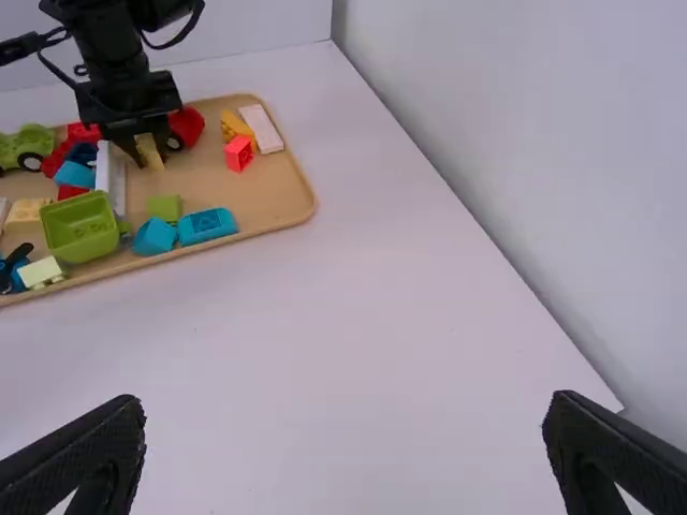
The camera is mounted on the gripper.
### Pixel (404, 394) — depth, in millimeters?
387 millimetres

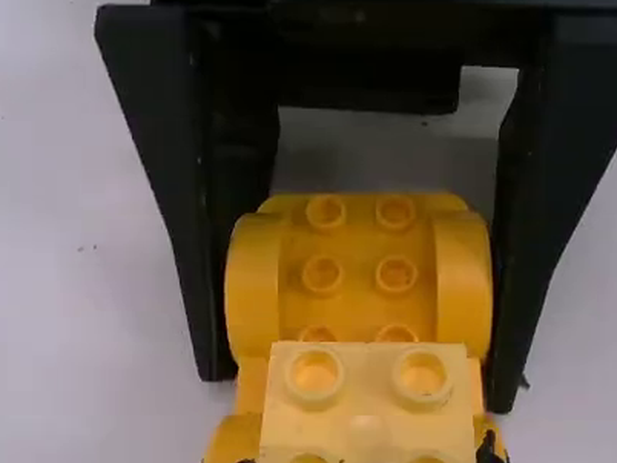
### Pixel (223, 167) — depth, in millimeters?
133 millimetres

